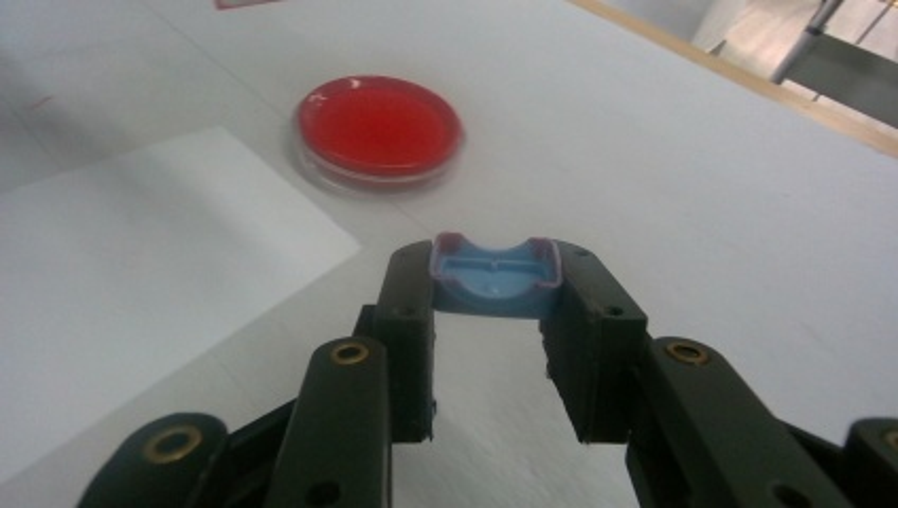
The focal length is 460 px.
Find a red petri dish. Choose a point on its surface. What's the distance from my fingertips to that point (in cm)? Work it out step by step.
Where the fingertips would meet: at (484, 280), depth ~ 11.2 cm
Red petri dish: at (378, 130), depth ~ 21.2 cm
Ahead = object depth - fingertip depth = 21.2 - 11.2 = 10.0 cm
Right of the fingertips ~ -4.1 cm
Down from the fingertips ~ -6.3 cm
Total distance = sqrt(ahead**2 + right**2 + down**2) = sqrt(10.0**2 + (-4.1)**2 + (-6.3)**2) = 12.5 cm
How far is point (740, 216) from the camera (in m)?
0.237
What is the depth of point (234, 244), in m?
0.172
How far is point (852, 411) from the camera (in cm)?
17.0
